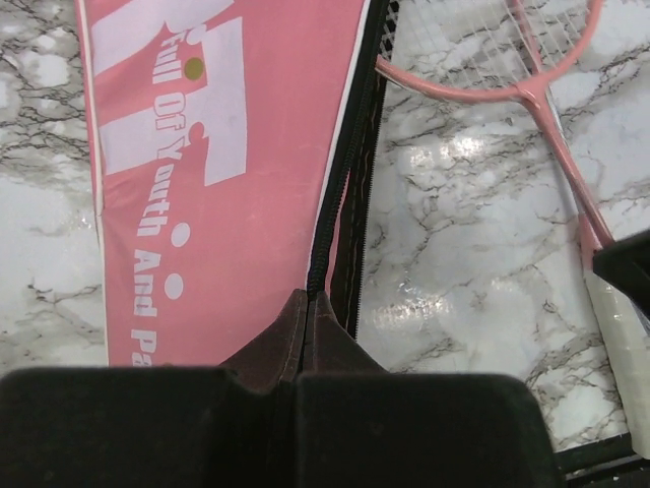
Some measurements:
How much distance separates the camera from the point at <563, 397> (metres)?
Roughly 0.326 metres.
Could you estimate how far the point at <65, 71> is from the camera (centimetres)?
About 26.4 centimetres from the camera.
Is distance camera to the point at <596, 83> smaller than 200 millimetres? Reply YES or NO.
NO
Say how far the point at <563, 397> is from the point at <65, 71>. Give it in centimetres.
Best guess: 44.7 centimetres.
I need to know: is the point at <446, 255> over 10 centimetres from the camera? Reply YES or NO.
YES
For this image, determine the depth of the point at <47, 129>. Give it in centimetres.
Somewhere near 26.5 centimetres.
